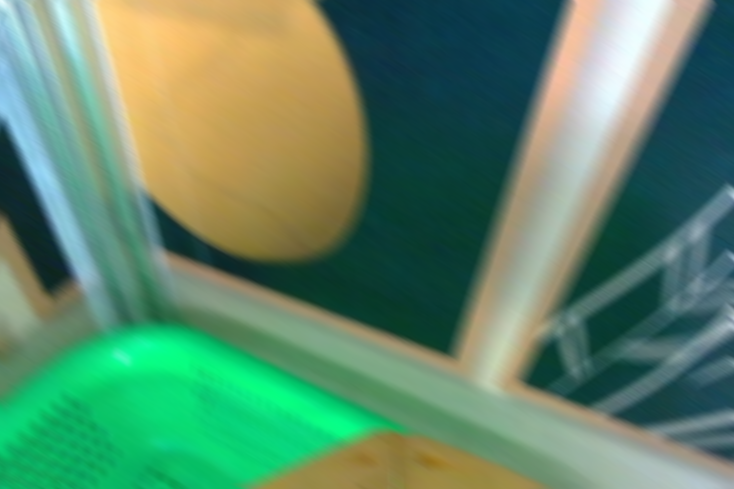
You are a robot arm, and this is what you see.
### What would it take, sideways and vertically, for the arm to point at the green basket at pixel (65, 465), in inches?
left 7.8, down 6.7

